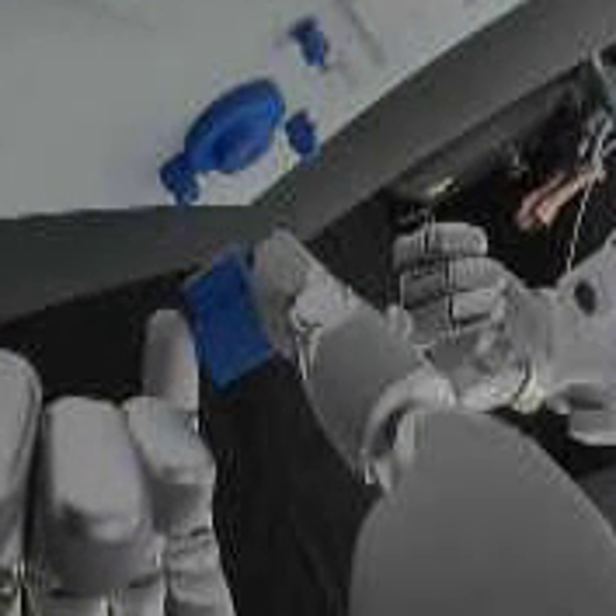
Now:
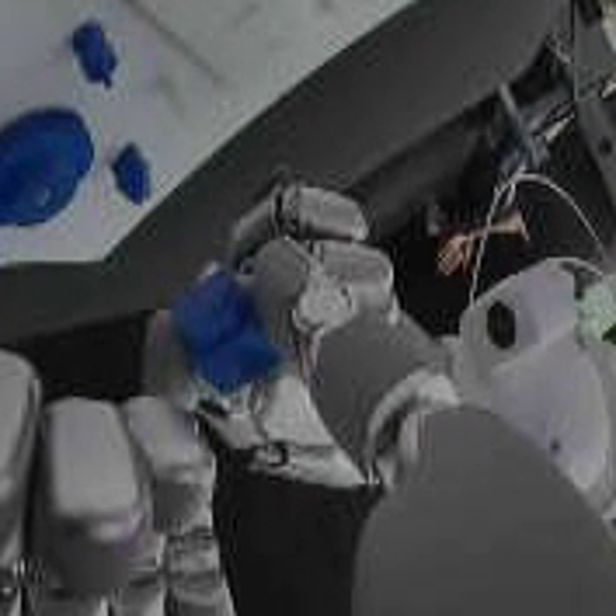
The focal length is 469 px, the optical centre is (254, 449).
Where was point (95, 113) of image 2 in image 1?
[289, 84]
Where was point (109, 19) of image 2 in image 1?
[323, 16]
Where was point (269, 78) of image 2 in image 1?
[416, 58]
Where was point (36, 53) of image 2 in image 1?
[267, 37]
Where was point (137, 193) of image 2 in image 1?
[306, 148]
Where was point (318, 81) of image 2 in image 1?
[447, 57]
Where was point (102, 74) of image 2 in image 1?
[318, 58]
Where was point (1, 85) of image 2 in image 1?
[235, 59]
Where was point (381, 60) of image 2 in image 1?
[499, 39]
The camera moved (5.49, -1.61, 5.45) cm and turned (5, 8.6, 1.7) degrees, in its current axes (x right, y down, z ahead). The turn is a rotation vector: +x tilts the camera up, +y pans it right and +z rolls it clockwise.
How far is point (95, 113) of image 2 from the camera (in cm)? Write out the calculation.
In image 1: (289, 84)
Lens distortion: too large to triangulate
Depth ≈ 19.8 cm
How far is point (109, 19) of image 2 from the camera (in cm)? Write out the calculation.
In image 1: (323, 16)
Lens distortion: too large to triangulate
Depth ≈ 14.8 cm
